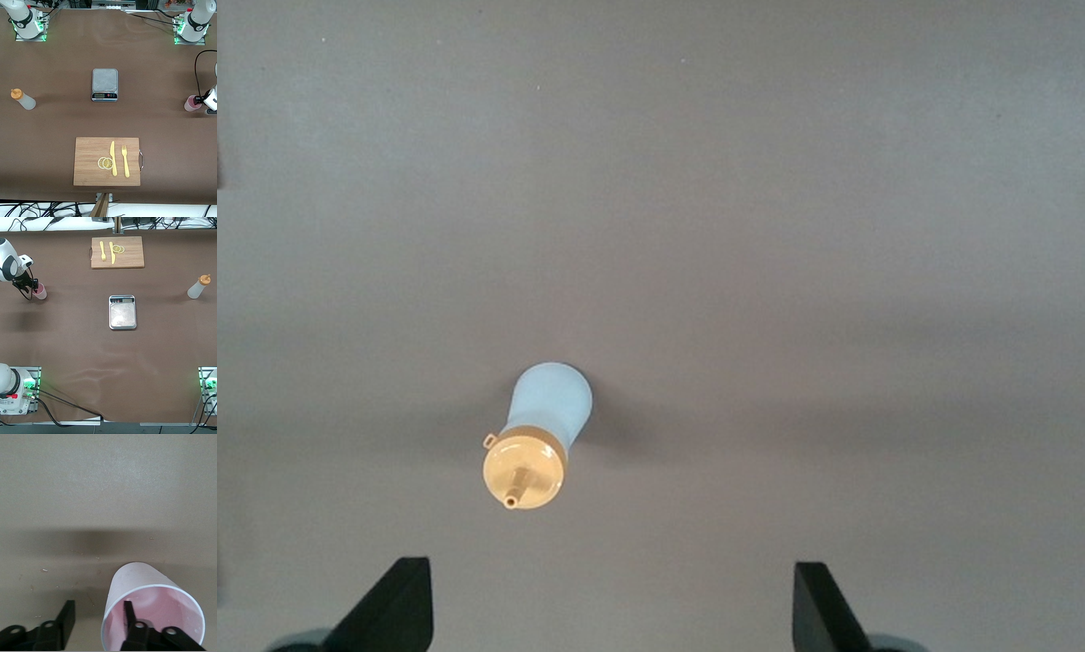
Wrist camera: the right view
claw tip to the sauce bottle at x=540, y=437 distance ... 25.2 cm
